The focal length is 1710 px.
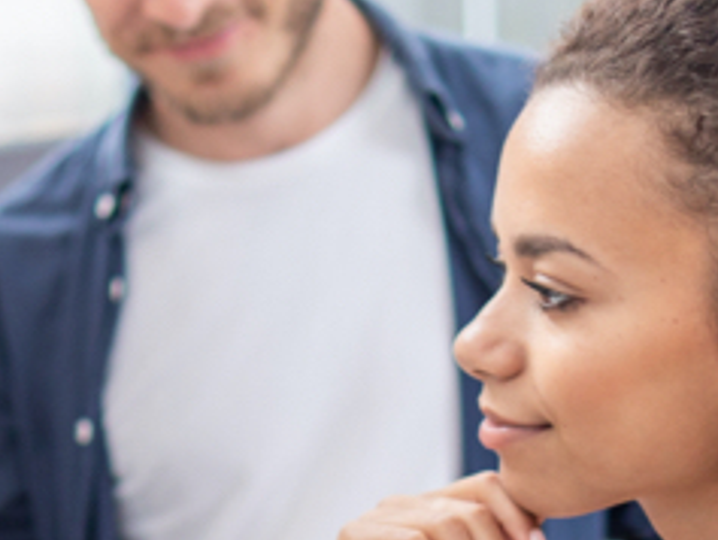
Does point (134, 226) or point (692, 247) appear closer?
point (692, 247)

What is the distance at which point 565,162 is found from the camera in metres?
0.96

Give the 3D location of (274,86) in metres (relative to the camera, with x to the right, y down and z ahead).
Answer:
(-0.07, -0.16, 1.48)

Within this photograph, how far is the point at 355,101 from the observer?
157 centimetres

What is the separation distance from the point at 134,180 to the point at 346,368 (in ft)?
0.88

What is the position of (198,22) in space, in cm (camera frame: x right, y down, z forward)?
(-14, -20, 143)

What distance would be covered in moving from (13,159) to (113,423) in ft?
2.57

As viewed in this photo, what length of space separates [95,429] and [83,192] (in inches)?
8.9

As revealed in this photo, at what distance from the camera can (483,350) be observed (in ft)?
3.20

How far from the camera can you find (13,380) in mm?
1517

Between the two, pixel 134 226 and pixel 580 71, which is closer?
pixel 580 71

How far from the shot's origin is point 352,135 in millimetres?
1532

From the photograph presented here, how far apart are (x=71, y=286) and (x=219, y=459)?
21 cm

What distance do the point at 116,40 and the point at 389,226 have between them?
0.94ft

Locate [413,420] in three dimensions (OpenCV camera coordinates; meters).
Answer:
(0.04, 0.13, 1.46)

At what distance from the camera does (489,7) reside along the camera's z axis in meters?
3.26

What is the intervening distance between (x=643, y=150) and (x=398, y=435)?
1.85 feet

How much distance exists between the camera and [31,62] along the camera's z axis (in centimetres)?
227

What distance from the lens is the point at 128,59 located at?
147 centimetres

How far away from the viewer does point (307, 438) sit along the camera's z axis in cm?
146
